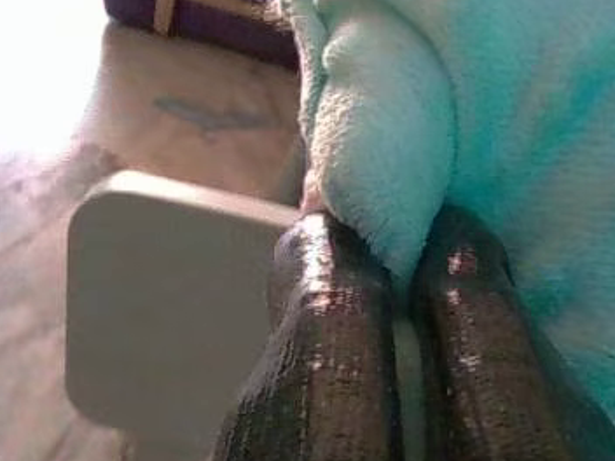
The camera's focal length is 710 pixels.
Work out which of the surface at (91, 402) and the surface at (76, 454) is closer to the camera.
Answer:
the surface at (91, 402)
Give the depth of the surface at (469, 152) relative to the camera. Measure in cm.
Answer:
9.6 cm
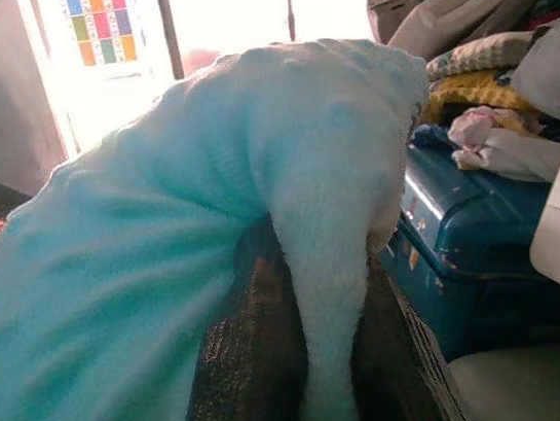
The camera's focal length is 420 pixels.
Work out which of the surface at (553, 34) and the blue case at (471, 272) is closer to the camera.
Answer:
the surface at (553, 34)
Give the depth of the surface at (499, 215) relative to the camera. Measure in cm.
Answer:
63.5 cm
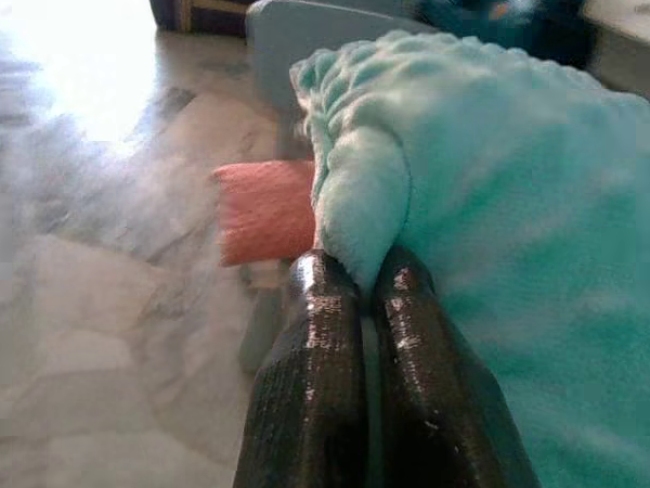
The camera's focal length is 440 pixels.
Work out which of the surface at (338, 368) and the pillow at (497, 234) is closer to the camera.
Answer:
the surface at (338, 368)
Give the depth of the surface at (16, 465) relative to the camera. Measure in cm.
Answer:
82.9 cm
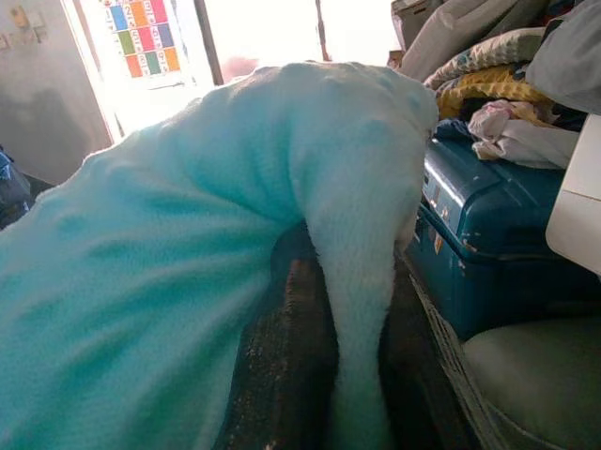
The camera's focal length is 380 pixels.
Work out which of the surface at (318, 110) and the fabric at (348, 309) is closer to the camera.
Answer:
the fabric at (348, 309)
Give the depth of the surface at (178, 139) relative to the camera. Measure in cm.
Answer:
12.2 cm
